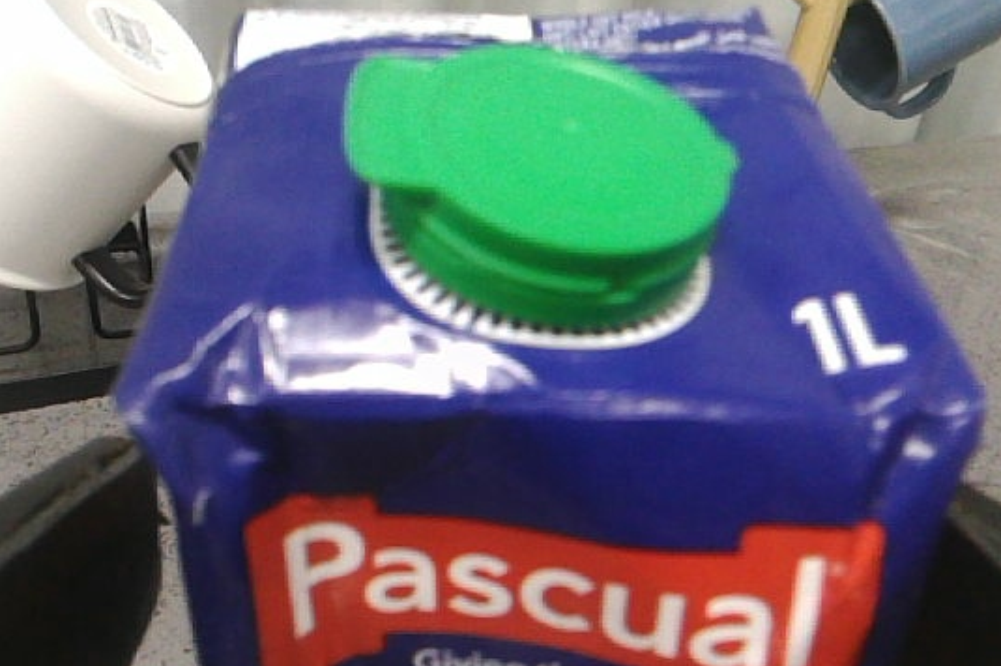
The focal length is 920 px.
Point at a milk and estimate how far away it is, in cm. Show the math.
Location: (554, 436)
Edge pixels: (116, 390), (981, 390)
Apparent size = 981 − 116 = 865 px
Actual size ≈ 5.9 cm
Distance = focal length × actual size / apparent size = 920 × 5.9 / 865 = 6.3 cm
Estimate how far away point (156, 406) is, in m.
0.060
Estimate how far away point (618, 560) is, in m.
0.064
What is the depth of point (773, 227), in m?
0.073
